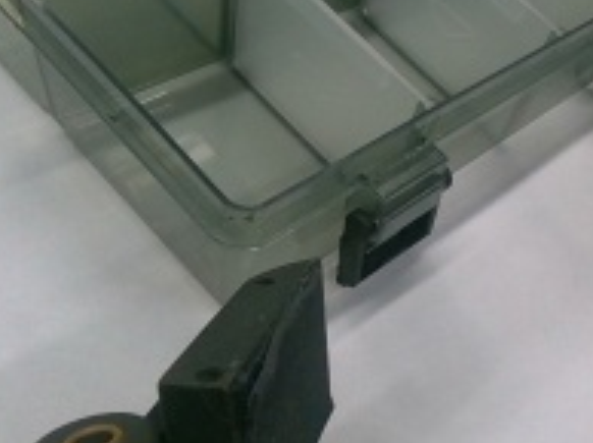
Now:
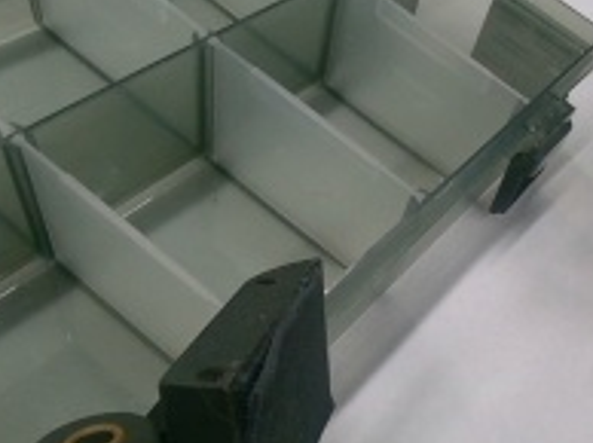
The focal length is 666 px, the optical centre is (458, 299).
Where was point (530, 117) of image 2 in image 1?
out of view
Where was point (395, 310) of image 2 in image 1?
[510, 160]
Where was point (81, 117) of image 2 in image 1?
out of view
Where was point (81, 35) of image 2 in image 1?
out of view
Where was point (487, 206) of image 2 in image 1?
out of view
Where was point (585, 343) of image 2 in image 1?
out of view
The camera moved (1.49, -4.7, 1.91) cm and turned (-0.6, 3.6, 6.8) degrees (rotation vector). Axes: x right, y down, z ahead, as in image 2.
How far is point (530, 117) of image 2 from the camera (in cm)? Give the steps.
Same point in image 1: out of view, so can't triangulate
Depth ~ 17.6 cm
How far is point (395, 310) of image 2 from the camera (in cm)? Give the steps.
Same point in image 1: (510, 160)
Lens distortion: small
Without the rotation = (510, 160) rotated by (0.6, -3.6, -6.8) degrees = (451, 150)
Parallax in y = 150 - 310 = -160 px
Pixels from centre = 150 - 299 = -149 px
Depth = (focal length * move down - pixels from centre * move ahead) / parallax = (666 * (-4.7) - (-149) * 1.91) / (-160) = (-3130.2 - (-284.59)) / (-160) = -2845.61 / (-160) = 17.8 cm
